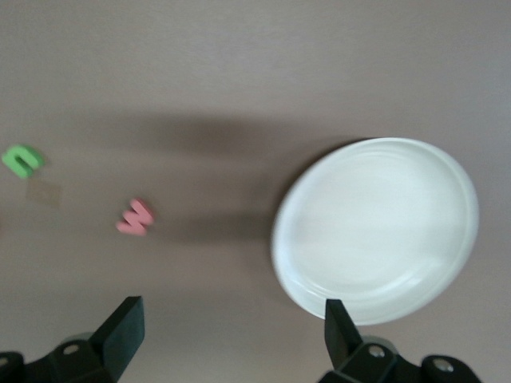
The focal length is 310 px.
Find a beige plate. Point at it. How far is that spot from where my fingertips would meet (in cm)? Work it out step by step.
Where the fingertips would meet: at (237, 305), depth ~ 16.4 cm
Beige plate: at (375, 227), depth ~ 31.4 cm
Ahead = object depth - fingertip depth = 31.4 - 16.4 = 15.0 cm
Right of the fingertips ~ 13.1 cm
Down from the fingertips ~ -2.5 cm
Total distance = sqrt(ahead**2 + right**2 + down**2) = sqrt(15.0**2 + 13.1**2 + (-2.5)**2) = 20.1 cm
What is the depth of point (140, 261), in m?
0.311
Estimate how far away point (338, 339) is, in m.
0.122
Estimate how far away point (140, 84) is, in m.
0.260
